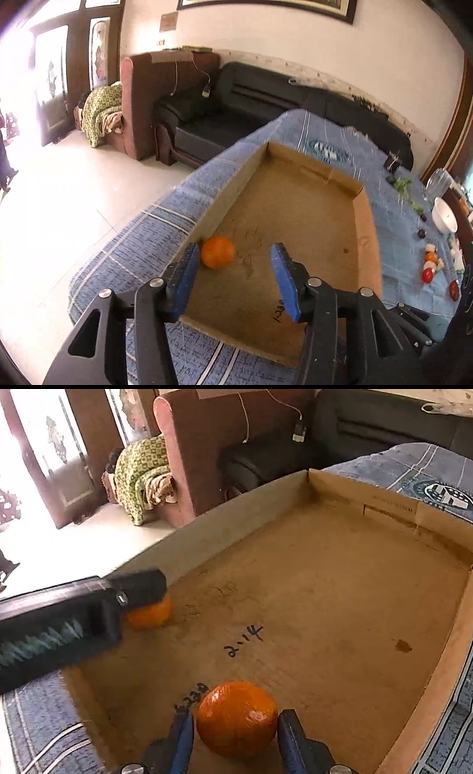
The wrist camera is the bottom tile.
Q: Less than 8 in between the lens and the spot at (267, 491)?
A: nope
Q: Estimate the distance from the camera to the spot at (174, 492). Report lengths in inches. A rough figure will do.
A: 65 in
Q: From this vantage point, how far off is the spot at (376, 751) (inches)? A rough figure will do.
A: 4 in
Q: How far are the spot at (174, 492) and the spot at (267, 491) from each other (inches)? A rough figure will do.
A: 59 in
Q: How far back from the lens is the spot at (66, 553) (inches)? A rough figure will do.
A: 86 in
